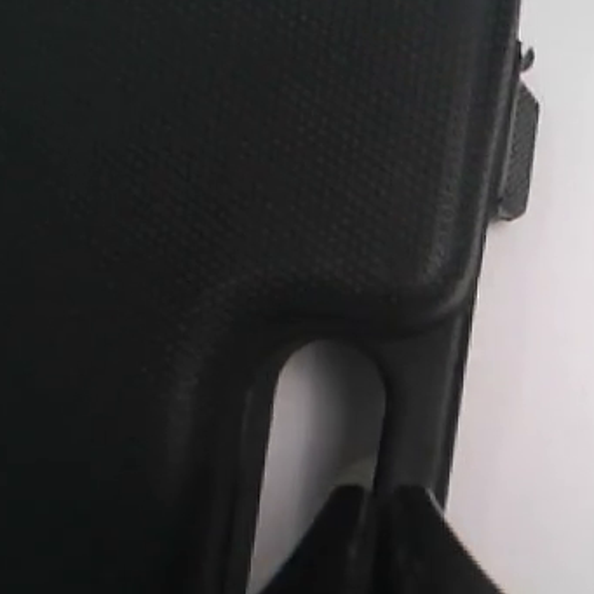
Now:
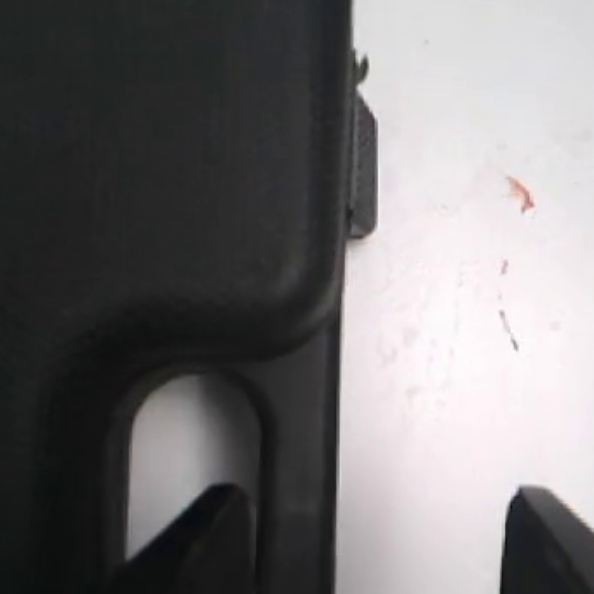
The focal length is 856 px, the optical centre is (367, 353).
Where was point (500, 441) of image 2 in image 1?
out of view
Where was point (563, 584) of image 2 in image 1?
on the gripper
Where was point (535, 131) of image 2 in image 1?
out of view
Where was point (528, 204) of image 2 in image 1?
out of view
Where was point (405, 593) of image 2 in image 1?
out of view
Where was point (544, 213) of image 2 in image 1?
out of view
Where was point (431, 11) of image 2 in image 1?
out of view
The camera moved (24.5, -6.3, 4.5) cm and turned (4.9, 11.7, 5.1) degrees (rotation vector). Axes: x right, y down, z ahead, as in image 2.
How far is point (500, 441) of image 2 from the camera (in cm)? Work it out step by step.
In image 1: out of view, so can't triangulate
Depth ≈ 18.9 cm
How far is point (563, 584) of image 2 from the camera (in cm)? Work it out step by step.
In image 1: it moves with the camera, so can't triangulate
Depth ≈ 9.0 cm
